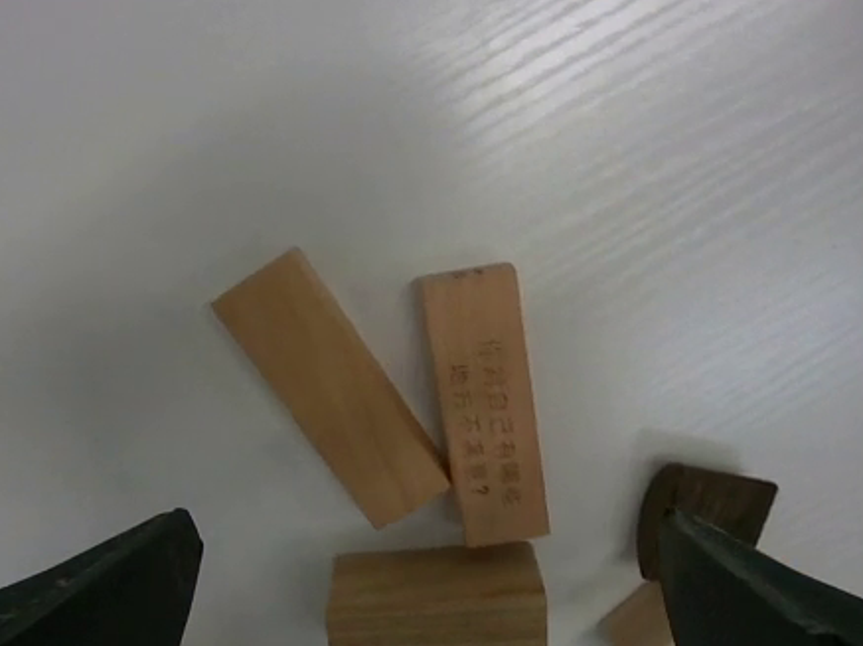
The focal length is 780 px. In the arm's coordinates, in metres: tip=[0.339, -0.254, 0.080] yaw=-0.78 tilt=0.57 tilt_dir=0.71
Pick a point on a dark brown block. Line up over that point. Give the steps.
Dark brown block: pixel (723, 498)
Going straight down, the gripper lands at: (419, 433)
Offset right in the picture ≈ 0.084 m
Offset up in the picture ≈ -0.021 m
Picture right, in the arm's axes = (cos(yaw), sin(yaw)) = (cos(-0.78), sin(-0.78)) = (0.711, -0.703)
Picture up, in the arm's axes = (-sin(yaw), cos(yaw)) = (0.703, 0.711)
Move = offset right × picture right + offset up × picture up = 0.084 × (0.711, -0.703) + (-0.021) × (0.703, 0.711) = (0.045, -0.074) m
New position = tip + move = (0.339, -0.254) + (0.045, -0.074) = (0.384, -0.328) m
Distance to move = √(0.045² + (-0.074)²) = 0.087 m
Lined up already (within 0.02 m)? 0.087 ≥ 0.02, so no
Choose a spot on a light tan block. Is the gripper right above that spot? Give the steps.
Light tan block: pixel (281, 315)
Going straight down, the gripper lands at: (419, 433)
Offset right in the picture ≈ -0.033 m
Offset up in the picture ≈ 0.032 m
Picture right, in the arm's axes = (cos(yaw), sin(yaw)) = (cos(-0.78), sin(-0.78)) = (0.711, -0.703)
Picture up, in the arm's axes = (-sin(yaw), cos(yaw)) = (0.703, 0.711)
Move = offset right × picture right + offset up × picture up = -0.033 × (0.711, -0.703) + 0.032 × (0.703, 0.711) = (-0.001, 0.046) m
New position = tip + move = (0.339, -0.254) + (-0.001, 0.046) = (0.338, -0.208) m
Distance to move = √((-0.001)² + 0.046²) = 0.046 m
Lined up (within 0.02 m)? 0.046 ≥ 0.02, so no
